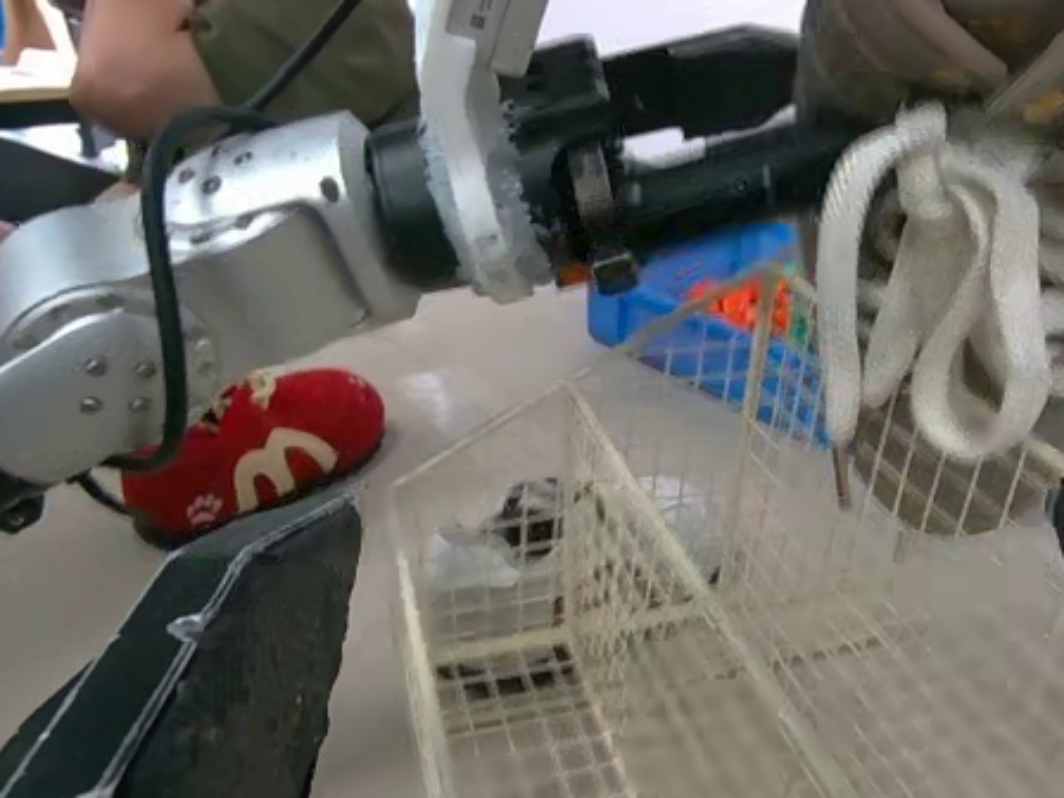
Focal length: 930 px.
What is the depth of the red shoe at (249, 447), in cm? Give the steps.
Actual size ≈ 13.4 cm
Edge pixels: (127, 500), (375, 394)
Size in the image = √((375 - 127)² + (500 - 394)²) = 270 px
Distance = focal length · actual size / size in the image = 930 · 13.4 / 270 = 46.2 cm
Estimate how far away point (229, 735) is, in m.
0.069
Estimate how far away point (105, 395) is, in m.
0.239
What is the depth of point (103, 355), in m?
0.233
